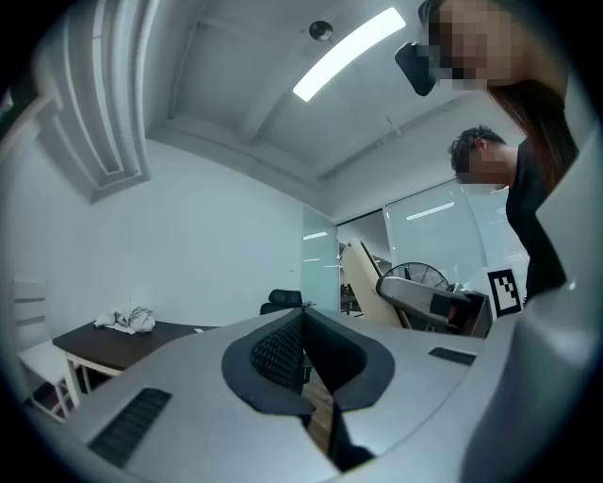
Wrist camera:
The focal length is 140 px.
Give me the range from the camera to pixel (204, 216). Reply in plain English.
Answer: Close to 141 cm.
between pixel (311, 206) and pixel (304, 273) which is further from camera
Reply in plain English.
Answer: Pixel (311, 206) is the more distant one.
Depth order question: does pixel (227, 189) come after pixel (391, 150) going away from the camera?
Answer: no
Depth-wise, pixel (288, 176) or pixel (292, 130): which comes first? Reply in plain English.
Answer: It looks like pixel (292, 130) is nearer.
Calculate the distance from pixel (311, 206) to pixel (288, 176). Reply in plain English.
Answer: Looks like 78 cm.
